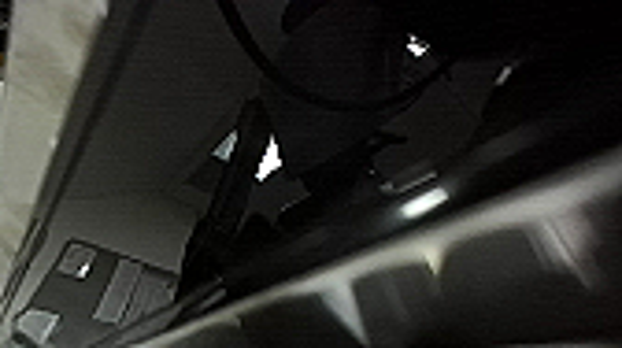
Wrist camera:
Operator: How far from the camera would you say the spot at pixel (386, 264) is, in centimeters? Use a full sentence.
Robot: The spot at pixel (386, 264) lies at roughly 7.8cm from the camera.
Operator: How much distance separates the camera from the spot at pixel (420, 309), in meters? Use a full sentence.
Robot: The depth of the spot at pixel (420, 309) is 0.084m.
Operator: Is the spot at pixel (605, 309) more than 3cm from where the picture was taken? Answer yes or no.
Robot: yes
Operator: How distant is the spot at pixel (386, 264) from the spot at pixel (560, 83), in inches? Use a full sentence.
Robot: As the crow flies, the spot at pixel (560, 83) to the spot at pixel (386, 264) is 2.0in.
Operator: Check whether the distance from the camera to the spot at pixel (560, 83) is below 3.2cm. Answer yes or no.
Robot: no
